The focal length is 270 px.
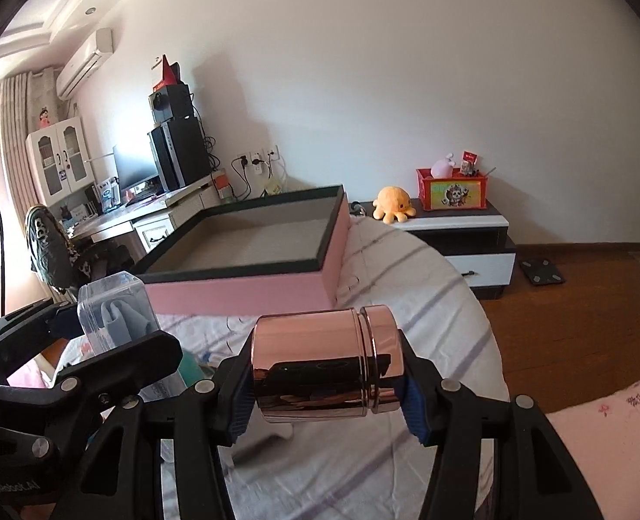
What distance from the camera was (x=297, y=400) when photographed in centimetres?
8.1

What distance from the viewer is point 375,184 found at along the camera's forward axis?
4.537 feet

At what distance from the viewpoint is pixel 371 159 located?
4.330 feet

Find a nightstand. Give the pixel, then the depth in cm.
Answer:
(461,236), 109.7 cm

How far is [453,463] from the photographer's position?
4.1 centimetres

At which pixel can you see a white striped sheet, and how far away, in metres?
(374,470), 0.114 metres

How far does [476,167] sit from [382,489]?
1.50 metres

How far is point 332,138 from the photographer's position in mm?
1303

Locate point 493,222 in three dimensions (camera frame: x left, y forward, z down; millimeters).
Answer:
(-754, 977, -168)

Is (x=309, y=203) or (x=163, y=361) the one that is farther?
(x=309, y=203)

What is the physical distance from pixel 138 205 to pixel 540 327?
7.121 ft

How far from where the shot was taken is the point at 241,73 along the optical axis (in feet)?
3.87

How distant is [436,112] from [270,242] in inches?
47.74

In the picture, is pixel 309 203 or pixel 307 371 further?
pixel 309 203

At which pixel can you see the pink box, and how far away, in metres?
[244, 292], 0.252 metres

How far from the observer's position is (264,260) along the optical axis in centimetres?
36.0

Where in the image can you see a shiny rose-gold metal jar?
(326, 361)

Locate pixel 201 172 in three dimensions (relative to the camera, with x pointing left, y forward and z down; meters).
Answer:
(0.668, 1.342, -0.495)

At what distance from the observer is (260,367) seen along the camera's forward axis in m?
0.08

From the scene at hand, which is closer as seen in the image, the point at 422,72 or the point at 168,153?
the point at 422,72

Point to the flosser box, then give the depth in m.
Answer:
(113, 314), 0.103 m

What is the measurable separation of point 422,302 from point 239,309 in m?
0.18
